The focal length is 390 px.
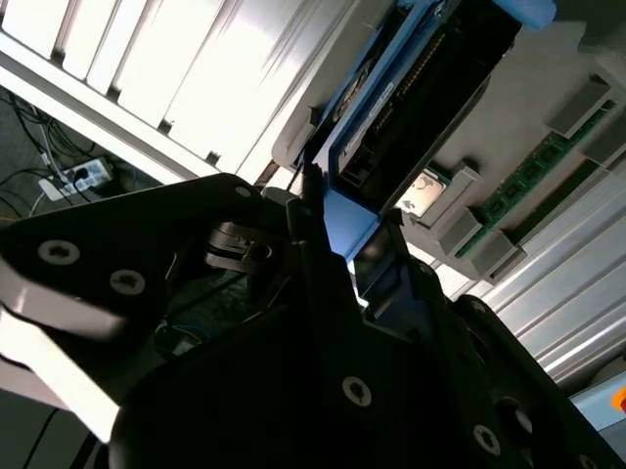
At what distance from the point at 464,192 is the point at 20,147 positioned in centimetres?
129.6

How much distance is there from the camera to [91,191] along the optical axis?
3.733 feet

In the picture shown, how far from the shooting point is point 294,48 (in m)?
0.25

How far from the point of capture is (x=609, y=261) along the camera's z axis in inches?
12.64

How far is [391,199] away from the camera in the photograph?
0.13 m

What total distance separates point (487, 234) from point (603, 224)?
0.09 metres

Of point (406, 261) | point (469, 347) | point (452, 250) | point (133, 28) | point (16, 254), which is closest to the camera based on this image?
point (16, 254)

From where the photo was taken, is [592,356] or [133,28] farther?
[592,356]

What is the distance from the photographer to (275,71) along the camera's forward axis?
0.26m

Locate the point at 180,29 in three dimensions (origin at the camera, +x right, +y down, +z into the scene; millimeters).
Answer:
(-83, -129, 244)

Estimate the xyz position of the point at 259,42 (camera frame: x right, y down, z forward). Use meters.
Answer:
(-0.033, -0.122, 0.246)

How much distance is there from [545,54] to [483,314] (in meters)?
0.21

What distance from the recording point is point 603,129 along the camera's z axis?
26.0 centimetres

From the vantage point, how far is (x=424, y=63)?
12.5 centimetres

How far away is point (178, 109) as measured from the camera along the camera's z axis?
27.0cm

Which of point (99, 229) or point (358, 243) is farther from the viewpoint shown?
point (358, 243)

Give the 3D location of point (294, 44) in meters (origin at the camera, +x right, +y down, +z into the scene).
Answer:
(-0.011, -0.121, 0.246)

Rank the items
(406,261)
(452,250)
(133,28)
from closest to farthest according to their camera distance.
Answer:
1. (406,261)
2. (133,28)
3. (452,250)

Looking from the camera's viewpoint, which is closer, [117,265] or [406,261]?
[117,265]

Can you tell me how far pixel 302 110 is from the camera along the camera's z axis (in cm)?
26.2

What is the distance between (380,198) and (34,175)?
134.2cm

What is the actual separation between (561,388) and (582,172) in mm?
249

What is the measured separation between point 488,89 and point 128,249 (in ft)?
0.82
